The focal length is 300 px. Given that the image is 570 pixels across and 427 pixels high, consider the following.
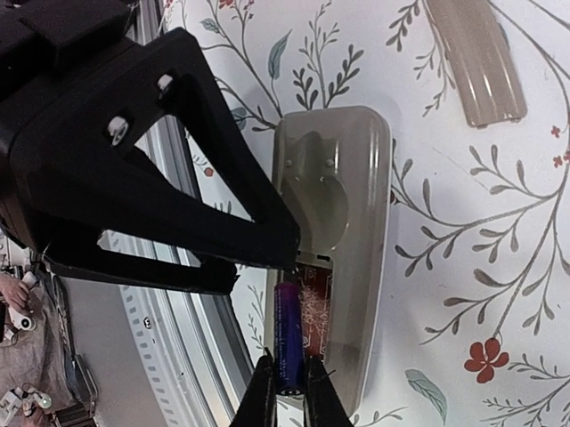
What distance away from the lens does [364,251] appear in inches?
3.95

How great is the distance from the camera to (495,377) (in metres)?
0.085

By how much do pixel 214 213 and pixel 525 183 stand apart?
0.101 meters

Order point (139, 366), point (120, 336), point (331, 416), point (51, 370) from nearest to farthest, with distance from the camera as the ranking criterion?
point (331, 416), point (139, 366), point (120, 336), point (51, 370)

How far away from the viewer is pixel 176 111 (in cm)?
8.9

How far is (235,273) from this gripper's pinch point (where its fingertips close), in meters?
0.050

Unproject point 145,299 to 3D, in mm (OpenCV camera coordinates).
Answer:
(-114, 71, 222)

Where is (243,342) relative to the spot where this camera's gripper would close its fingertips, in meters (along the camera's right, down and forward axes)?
(-0.028, 0.030, 0.082)

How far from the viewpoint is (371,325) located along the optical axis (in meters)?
0.100

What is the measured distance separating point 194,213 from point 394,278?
81 millimetres

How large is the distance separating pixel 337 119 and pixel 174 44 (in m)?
0.062

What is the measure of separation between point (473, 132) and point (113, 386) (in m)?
0.451

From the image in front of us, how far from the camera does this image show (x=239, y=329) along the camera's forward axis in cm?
16.5

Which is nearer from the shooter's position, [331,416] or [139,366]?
[331,416]

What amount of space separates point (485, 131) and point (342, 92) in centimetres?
6.2

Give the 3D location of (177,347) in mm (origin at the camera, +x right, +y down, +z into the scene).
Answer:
(-81, 102, 202)

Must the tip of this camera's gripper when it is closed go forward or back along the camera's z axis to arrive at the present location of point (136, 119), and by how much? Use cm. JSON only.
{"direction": "back", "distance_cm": 2.6}

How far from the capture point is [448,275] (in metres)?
0.099

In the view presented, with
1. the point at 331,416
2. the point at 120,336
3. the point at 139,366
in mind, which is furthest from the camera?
the point at 120,336

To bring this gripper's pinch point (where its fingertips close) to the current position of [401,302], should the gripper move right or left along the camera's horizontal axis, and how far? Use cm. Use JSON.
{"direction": "right", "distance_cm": 4.4}

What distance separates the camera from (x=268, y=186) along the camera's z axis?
8.7cm

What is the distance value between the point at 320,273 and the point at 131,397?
31.9 cm

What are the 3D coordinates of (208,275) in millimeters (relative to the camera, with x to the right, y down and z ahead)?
(-32, 27, 122)

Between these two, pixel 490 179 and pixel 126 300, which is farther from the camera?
pixel 126 300

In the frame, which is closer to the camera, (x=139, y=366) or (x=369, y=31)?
(x=369, y=31)

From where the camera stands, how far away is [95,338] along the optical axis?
0.334 metres

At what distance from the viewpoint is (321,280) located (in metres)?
0.107
